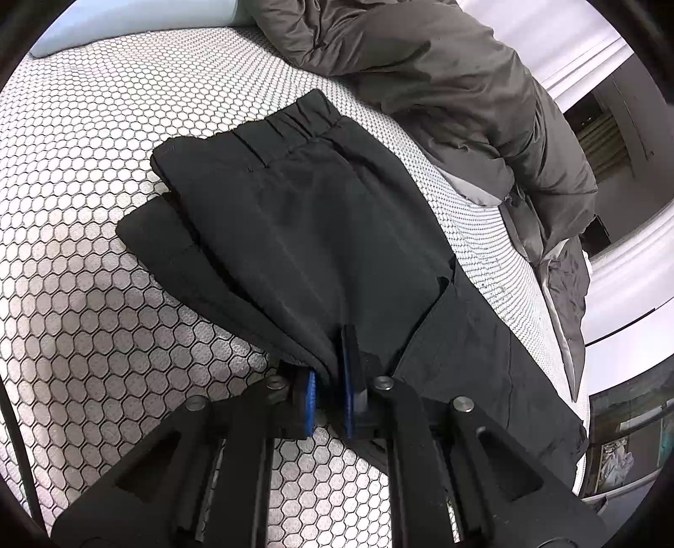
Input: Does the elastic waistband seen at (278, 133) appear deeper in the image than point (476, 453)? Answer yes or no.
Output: yes
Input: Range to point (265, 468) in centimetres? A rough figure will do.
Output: 5 centimetres
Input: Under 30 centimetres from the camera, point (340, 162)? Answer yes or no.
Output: yes
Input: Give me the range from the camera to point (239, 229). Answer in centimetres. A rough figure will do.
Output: 12 centimetres
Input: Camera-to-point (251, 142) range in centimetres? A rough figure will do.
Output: 15 centimetres
